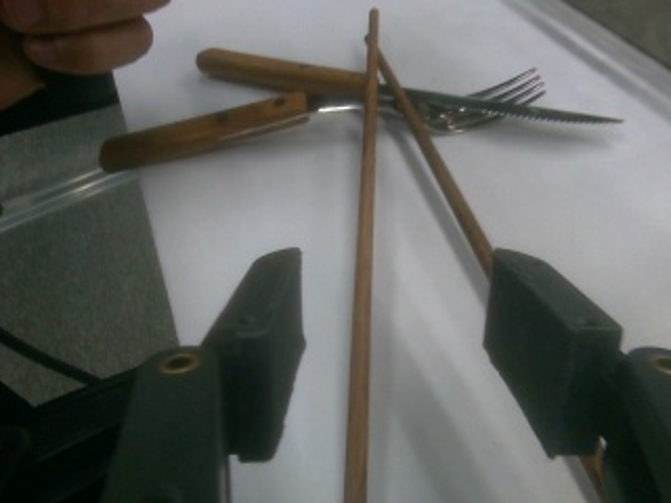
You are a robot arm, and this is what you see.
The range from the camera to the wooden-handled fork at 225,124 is 203 millimeters.
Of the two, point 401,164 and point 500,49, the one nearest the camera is point 401,164.
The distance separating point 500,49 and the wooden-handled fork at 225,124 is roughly 146 millimeters.
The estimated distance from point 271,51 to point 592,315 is 233 millimeters.
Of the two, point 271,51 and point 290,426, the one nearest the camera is point 290,426.
